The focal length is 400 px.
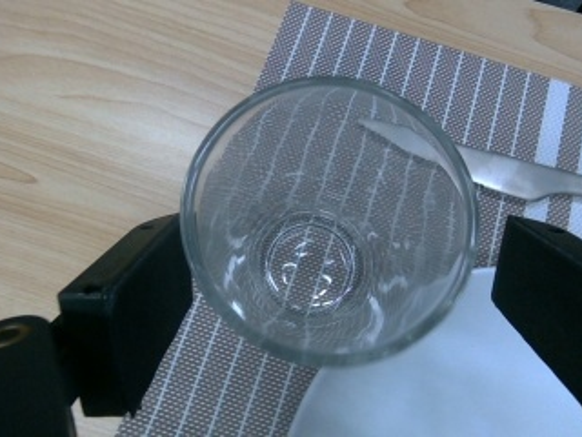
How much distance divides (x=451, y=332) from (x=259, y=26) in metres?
0.187

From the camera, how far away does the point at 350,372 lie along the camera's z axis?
16.5 centimetres

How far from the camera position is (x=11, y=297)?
0.187 meters

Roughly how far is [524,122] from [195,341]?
0.200 metres

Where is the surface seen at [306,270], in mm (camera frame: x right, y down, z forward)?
(7, 24, 183)

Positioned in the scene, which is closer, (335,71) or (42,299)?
(42,299)

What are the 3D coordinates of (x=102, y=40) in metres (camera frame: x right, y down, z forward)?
(-0.103, -0.098, 0.219)

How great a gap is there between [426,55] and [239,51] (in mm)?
103

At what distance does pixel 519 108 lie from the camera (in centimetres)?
20.7

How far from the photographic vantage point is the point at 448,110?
0.681 feet

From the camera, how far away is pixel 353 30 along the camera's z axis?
0.220m

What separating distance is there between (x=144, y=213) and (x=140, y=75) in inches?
3.04

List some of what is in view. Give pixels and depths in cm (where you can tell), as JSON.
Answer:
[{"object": "knife", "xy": [555, 182], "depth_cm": 19.3}, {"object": "clear empty glass", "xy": [328, 226]}, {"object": "striped placemat", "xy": [501, 101], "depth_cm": 20.8}]

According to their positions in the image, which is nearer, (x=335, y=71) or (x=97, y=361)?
(x=97, y=361)

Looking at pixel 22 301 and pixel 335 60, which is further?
pixel 335 60

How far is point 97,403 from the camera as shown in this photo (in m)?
0.069

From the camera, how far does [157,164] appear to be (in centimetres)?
20.2

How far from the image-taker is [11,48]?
21.9cm
